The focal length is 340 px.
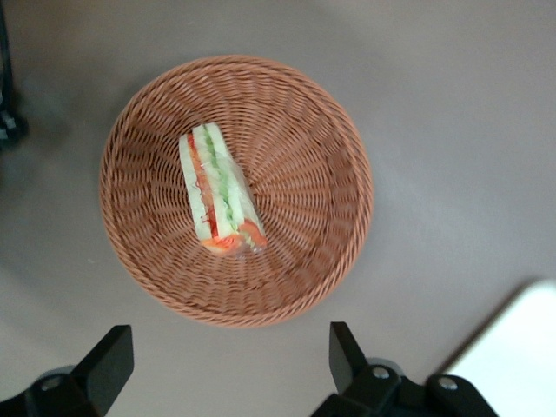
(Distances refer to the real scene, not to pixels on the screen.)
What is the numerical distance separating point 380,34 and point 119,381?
0.403 m

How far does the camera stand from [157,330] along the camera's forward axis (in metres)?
0.454

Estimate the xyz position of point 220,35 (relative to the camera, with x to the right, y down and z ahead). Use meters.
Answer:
(-0.069, -0.203, 0.382)

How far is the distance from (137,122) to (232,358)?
324 mm

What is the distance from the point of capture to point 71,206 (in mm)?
426

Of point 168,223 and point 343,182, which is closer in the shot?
point 343,182

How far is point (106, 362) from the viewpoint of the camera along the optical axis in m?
0.119

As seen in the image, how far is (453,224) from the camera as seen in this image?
41.4 centimetres

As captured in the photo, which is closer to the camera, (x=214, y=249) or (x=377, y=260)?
(x=214, y=249)

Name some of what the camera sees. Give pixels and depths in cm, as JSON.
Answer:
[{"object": "tray", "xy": [517, 343], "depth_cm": 43.7}]

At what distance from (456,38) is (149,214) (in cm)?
40.9

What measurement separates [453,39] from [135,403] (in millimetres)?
624

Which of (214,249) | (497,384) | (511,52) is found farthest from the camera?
(497,384)

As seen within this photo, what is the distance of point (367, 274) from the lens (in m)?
0.429

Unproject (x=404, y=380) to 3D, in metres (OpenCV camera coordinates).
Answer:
(0.040, 0.054, 0.107)

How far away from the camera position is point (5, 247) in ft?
1.440

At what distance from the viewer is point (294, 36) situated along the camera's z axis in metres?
0.380

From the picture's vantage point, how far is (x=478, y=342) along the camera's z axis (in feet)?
1.439
